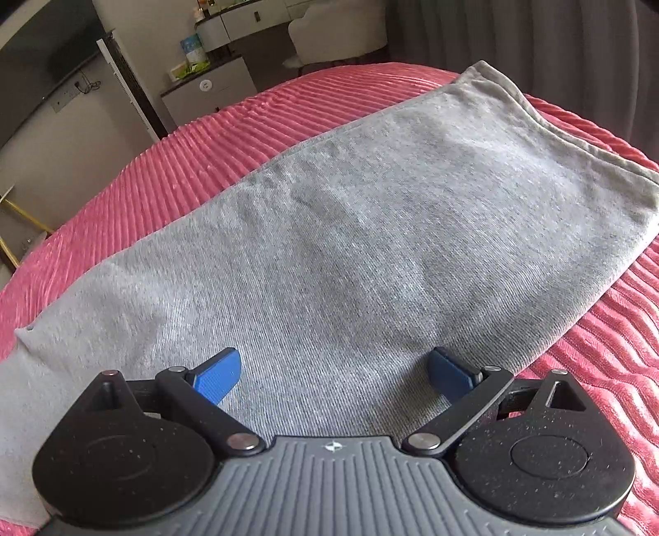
Which lies at the greater depth: the pants at (371,230) or the spot at pixel (189,90)? -> The spot at pixel (189,90)
Find the distance between the cabinet at (210,91) and the camera. Report lengths in inches. -> 44.7 inches
What depth does the camera see the spot at pixel (244,69) at, in inches? -> 44.5 inches
Measure the straight-line distance from the pants at (371,230) to the cabinet at (210,91). Report lengths in inches. -> 54.4 inches
Using depth, how far is the spot at pixel (315,348) from the spot at pixel (258,252), in inches? -> 3.3 inches
